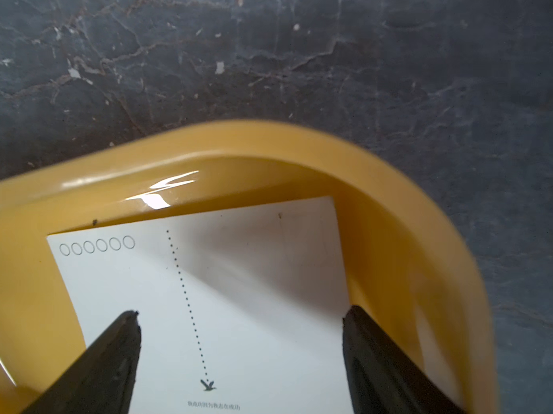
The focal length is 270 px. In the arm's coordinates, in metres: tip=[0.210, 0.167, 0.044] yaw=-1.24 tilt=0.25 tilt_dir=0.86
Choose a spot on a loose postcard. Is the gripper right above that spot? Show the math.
Loose postcard: at (233, 280)
Where the gripper would land: (247, 282)
Offset right in the image ≈ -0.006 m
Offset up in the image ≈ 0.000 m
Image right, in the arm's axes = (cos(yaw), sin(yaw)) = (cos(-1.24), sin(-1.24)) = (0.325, -0.946)
Image up, in the arm's axes = (-sin(yaw), cos(yaw)) = (0.946, 0.325)
Move = offset right * image right + offset up * image up = -0.006 * (0.325, -0.946) + 0.000 * (0.946, 0.325) = (-0.002, 0.006) m
Target = tip + move = (0.210, 0.167) + (-0.002, 0.006) = (0.208, 0.173) m
Length of the move = sqrt((-0.002)^2 + 0.006^2) = 0.006 m
Lined up (within 0.02 m)? 0.006 < 0.02, so yes
